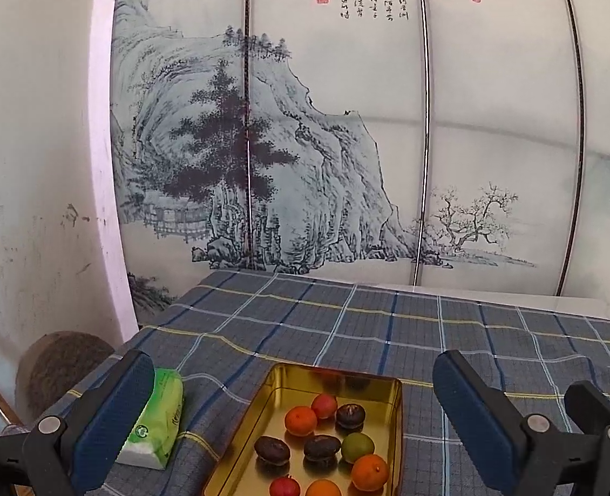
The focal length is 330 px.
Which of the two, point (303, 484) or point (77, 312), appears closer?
point (303, 484)

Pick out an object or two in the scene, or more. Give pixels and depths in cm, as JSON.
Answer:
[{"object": "desk", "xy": [485, 349], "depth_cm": 53.1}, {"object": "tin tray", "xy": [390, 435], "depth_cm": 35.7}, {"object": "fruits", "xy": [323, 451], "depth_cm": 31.3}]

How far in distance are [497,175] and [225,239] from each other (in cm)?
82.3

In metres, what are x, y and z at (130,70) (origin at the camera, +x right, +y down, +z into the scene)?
(-0.554, -0.577, 0.852)

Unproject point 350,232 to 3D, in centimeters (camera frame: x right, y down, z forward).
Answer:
(12.8, -4.4, 93.8)

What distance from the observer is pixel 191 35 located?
80.2cm

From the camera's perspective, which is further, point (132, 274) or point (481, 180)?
point (132, 274)

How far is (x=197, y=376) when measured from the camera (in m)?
0.435

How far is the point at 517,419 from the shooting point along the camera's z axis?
6.5cm

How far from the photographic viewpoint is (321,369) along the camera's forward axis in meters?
0.428

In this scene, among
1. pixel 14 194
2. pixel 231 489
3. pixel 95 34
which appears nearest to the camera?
pixel 231 489

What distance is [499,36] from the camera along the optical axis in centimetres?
68.3

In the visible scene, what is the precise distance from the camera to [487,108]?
0.761m

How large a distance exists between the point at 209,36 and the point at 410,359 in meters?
0.964

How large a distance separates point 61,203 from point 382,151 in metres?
0.994

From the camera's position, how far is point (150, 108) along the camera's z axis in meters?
0.888

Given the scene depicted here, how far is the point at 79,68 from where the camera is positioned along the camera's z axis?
0.806m

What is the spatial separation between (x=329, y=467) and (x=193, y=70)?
99.5 centimetres
